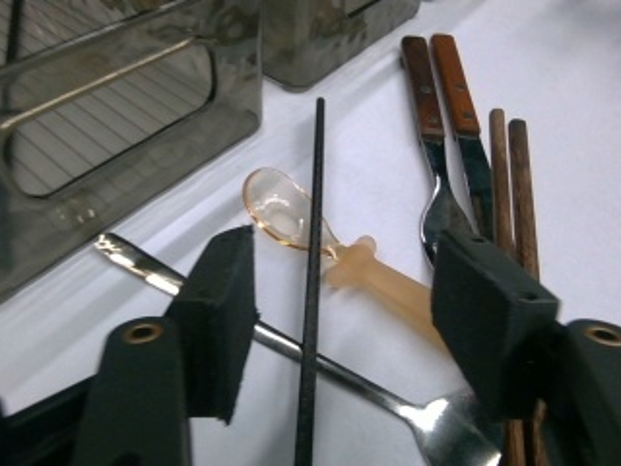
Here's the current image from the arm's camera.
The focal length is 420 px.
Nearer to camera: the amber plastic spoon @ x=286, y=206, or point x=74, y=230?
point x=74, y=230

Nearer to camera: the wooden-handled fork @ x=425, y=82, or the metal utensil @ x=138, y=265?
metal utensil

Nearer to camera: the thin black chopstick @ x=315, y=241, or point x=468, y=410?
point x=468, y=410

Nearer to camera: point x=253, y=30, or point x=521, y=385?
point x=521, y=385

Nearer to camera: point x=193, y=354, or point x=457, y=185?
point x=193, y=354

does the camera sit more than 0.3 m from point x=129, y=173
no

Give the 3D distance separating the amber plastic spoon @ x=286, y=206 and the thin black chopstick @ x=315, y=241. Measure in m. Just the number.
0.027

